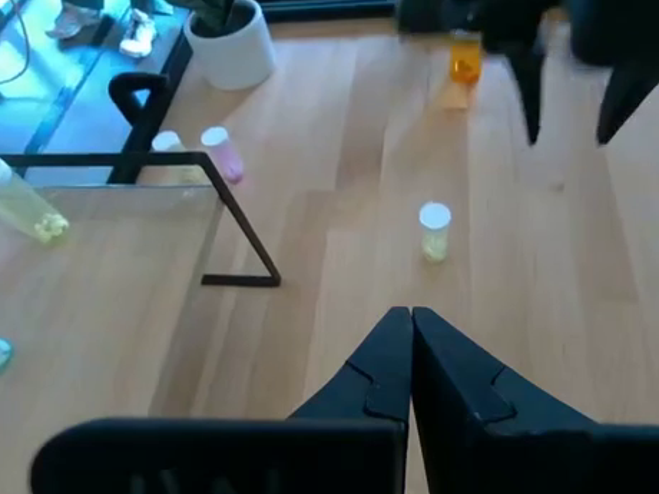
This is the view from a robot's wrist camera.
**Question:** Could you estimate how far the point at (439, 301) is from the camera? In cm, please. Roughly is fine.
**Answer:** 41 cm

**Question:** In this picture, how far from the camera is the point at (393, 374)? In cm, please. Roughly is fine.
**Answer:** 7 cm

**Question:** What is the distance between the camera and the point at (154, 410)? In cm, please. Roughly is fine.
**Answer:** 26 cm

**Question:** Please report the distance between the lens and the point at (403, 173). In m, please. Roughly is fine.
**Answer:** 0.50 m

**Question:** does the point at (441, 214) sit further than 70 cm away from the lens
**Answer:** no

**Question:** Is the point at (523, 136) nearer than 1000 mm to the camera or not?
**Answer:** yes

